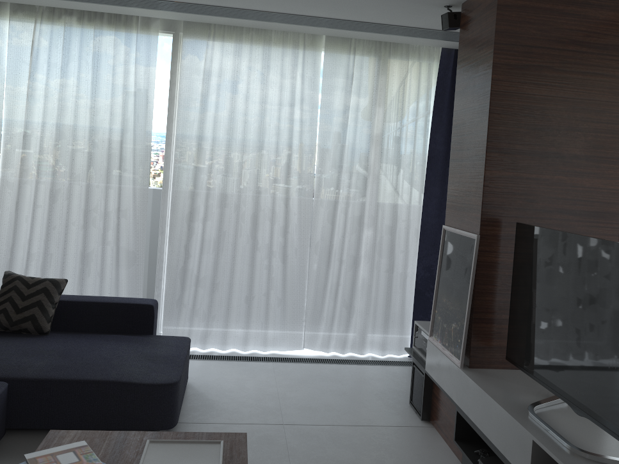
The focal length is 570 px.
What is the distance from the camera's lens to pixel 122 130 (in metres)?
4.29

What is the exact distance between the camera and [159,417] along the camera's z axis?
123 inches

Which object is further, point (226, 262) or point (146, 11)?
point (226, 262)

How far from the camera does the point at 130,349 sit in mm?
3499

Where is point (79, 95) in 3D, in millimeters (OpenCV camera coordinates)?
(-1765, -1045, 4262)

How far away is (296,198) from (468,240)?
1763 millimetres

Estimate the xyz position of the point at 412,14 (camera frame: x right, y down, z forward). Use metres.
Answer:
(0.68, -1.43, 3.60)

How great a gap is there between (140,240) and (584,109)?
324 centimetres

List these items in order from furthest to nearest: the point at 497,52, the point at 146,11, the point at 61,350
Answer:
the point at 146,11 → the point at 61,350 → the point at 497,52

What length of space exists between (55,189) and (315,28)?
2323 mm

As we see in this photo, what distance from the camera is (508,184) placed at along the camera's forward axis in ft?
9.69

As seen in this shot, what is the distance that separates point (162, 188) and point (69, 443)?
8.31 feet

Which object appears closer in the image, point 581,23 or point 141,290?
point 581,23

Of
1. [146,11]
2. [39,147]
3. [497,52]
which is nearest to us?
[497,52]

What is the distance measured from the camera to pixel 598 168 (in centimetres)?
301

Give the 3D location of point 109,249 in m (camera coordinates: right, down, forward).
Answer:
(-1.56, 0.13, 4.45)

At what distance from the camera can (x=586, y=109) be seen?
2.96 m

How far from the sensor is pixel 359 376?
427 cm

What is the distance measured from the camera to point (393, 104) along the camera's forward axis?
456 centimetres

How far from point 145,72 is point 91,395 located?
8.00ft

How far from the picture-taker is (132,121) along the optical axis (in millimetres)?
4357

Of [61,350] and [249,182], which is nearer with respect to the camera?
[61,350]

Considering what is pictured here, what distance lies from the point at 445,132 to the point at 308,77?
122 cm
